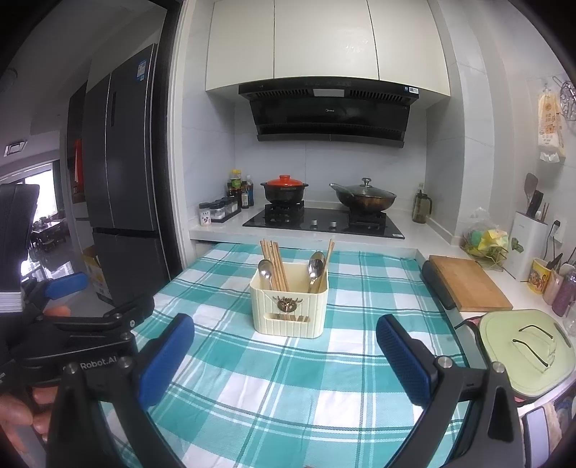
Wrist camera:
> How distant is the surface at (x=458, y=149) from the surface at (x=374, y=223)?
57.6 cm
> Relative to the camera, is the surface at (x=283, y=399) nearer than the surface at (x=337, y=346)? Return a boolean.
true
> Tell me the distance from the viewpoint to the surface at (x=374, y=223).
101.5 cm
